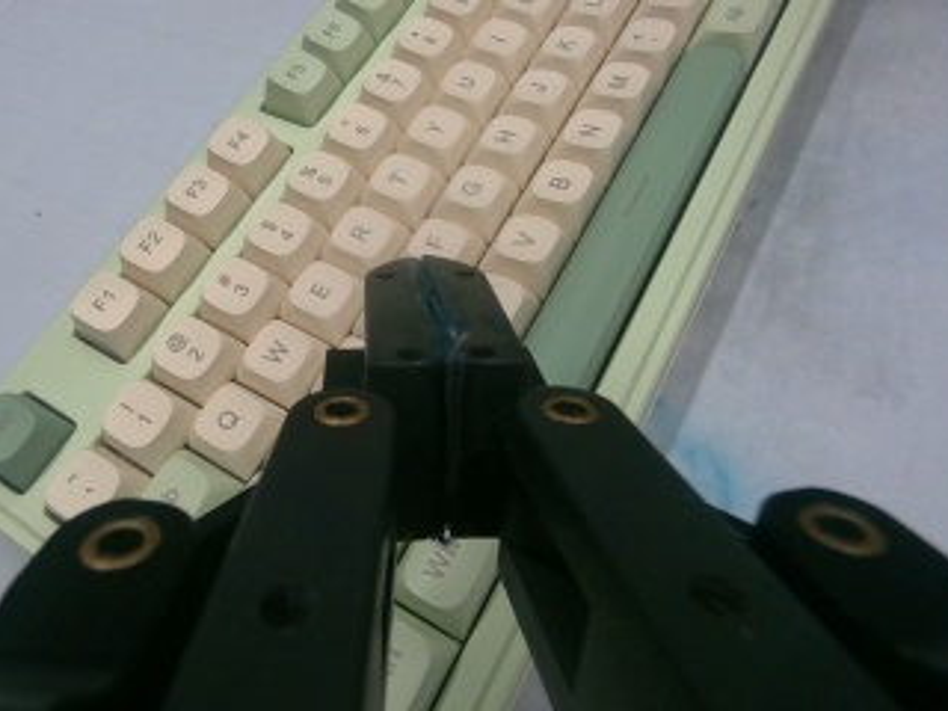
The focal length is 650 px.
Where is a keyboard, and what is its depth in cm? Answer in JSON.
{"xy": [516, 137], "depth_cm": 16.7}
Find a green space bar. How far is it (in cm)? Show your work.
Pixel: (591, 300)
Edge pixels: (606, 196), (671, 231)
Apparent size = √((671 - 606)² + (231 - 196)²) = 74 px
Actual size ≈ 1.7 cm
Depth = focal length × actual size / apparent size = 650 × 1.7 / 74 = 14.9 cm
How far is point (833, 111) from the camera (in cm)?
18.8
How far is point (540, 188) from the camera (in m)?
0.16
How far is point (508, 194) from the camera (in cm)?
16.2
